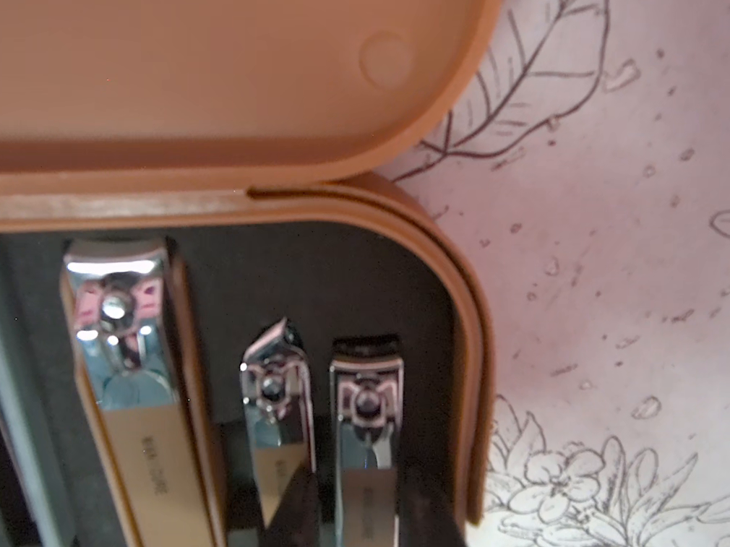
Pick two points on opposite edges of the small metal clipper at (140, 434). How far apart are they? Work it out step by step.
Real size ≈ 1.8 cm
Opposite edges: (98, 442), (204, 424)
Apparent size = √((204 − 98)² + (442 − 424)²) = 108 px
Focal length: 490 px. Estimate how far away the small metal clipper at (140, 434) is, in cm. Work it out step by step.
Depth = focal length × real size / apparent size = 490 × 1.8 / 108 = 8.2 cm
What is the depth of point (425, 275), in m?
0.081
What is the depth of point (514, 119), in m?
0.088
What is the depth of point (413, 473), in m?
0.091
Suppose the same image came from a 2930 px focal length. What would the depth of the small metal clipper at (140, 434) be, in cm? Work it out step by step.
Depth = focal length × real size / apparent size = 2930 × 1.8 / 108 = 48.8 cm
